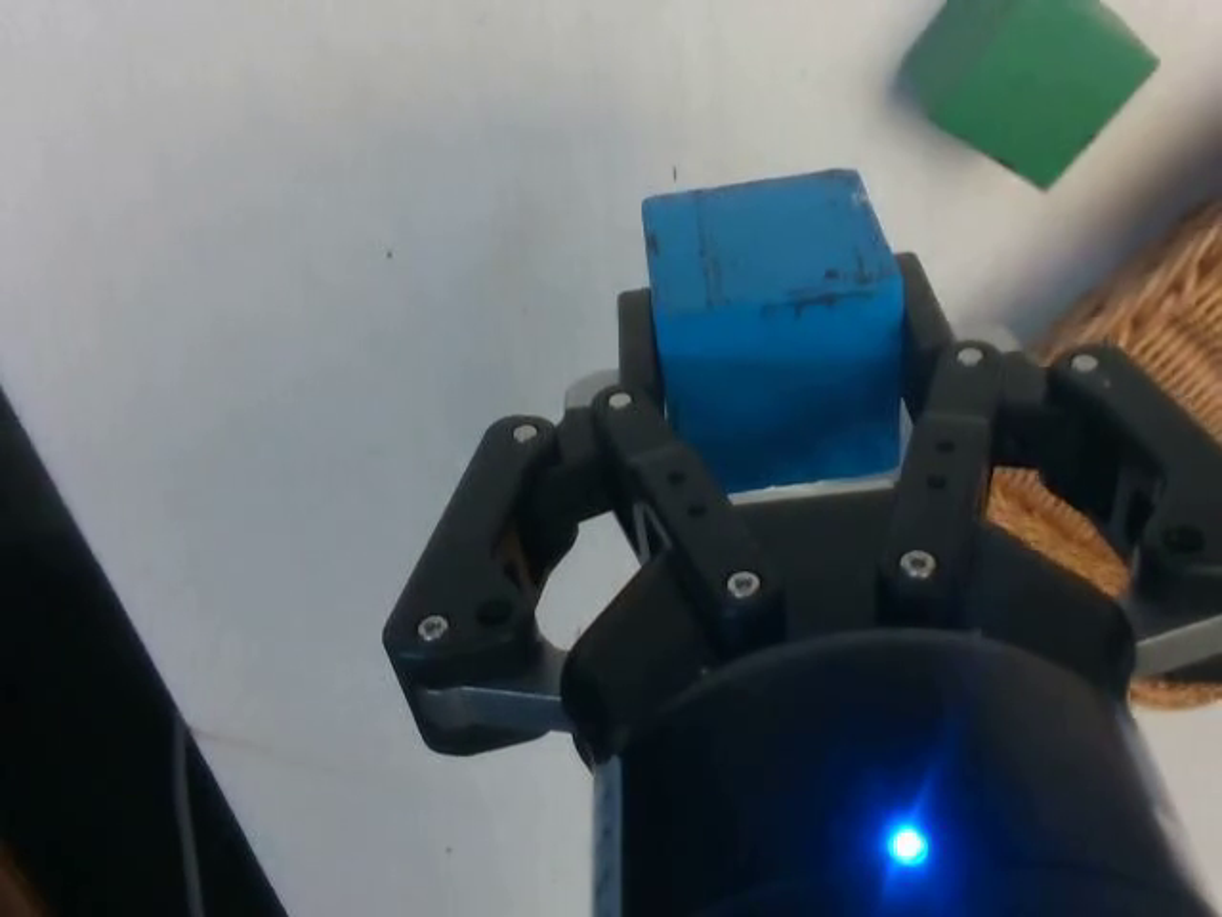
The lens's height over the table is 400 mm.
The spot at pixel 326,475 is 0 mm above the table.
